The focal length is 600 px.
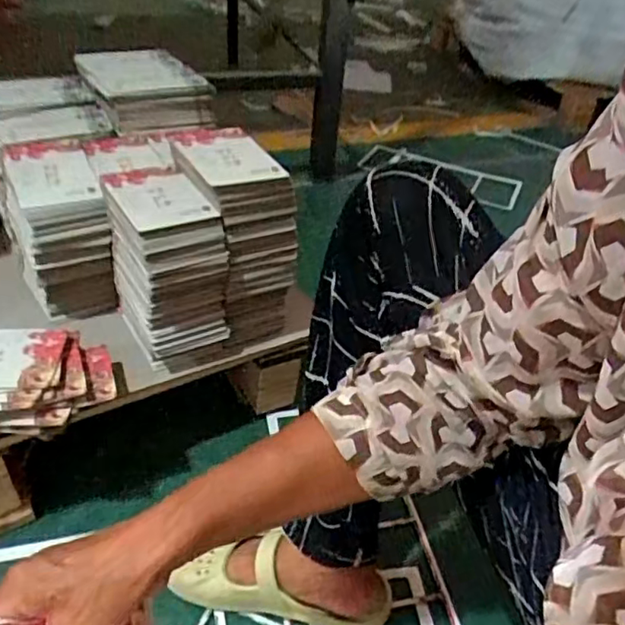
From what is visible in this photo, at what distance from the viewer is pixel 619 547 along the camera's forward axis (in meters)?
0.272

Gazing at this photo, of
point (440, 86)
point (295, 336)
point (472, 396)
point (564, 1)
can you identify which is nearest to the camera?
point (472, 396)

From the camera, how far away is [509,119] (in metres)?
1.809

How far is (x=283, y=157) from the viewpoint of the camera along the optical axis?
1.591m

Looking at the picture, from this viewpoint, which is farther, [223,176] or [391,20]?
[391,20]

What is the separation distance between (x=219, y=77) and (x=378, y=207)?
2.641 feet

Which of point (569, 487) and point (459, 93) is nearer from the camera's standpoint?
point (569, 487)

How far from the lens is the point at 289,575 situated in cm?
59.4

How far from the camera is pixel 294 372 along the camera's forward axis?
80.6cm

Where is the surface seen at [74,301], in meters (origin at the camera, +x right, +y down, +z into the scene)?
(-0.298, -0.014, 0.748)

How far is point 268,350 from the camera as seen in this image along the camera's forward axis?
75.8 centimetres

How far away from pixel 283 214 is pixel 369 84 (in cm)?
143.9

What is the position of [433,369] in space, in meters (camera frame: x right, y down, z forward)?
(0.077, 0.036, 0.380)

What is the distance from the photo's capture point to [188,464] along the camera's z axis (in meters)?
0.787

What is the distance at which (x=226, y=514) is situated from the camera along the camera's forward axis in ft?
1.167

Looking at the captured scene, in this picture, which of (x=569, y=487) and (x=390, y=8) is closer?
(x=569, y=487)

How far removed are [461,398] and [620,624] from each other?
0.143 metres

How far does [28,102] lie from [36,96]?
1.4 cm

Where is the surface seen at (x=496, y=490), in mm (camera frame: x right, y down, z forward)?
(135, 131, 438)

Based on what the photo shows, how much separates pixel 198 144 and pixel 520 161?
1.285 meters

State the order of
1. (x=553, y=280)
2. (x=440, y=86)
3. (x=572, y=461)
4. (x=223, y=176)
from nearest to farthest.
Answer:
(x=553, y=280), (x=572, y=461), (x=223, y=176), (x=440, y=86)

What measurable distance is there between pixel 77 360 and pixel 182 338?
0.376 feet

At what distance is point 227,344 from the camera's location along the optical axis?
72.7 centimetres
